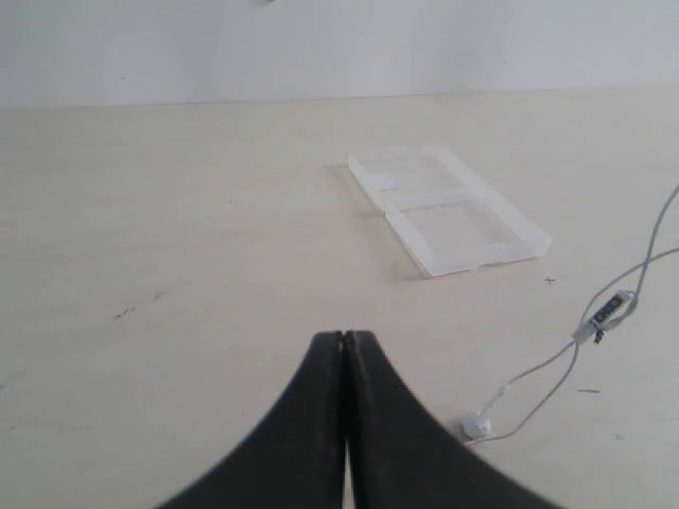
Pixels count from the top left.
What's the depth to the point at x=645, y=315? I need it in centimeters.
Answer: Its depth is about 39.5 cm.
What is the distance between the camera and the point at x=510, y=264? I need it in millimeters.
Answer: The depth is 433 mm.
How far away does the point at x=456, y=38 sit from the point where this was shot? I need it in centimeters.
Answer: Roughly 69.5 cm.
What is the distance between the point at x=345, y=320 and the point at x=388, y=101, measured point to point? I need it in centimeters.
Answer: The distance is about 41.4 cm.
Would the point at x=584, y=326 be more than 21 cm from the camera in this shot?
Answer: yes
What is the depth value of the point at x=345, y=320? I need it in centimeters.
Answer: Roughly 36.6 cm.
